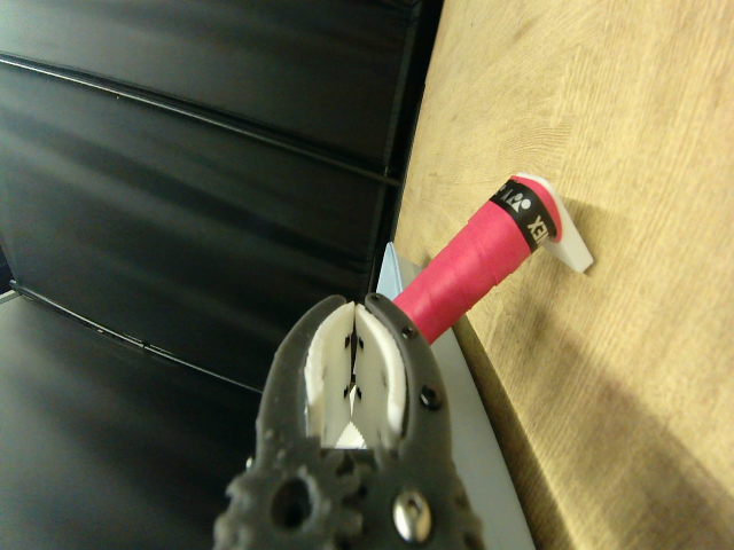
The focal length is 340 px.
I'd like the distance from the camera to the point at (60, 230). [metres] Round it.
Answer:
0.87m
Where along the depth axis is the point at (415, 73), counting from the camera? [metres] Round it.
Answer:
0.59m
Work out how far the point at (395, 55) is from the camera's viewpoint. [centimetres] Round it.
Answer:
58cm
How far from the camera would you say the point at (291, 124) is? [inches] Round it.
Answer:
26in
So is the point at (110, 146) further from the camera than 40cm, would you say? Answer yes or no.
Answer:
yes
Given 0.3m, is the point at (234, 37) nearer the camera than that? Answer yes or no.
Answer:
no
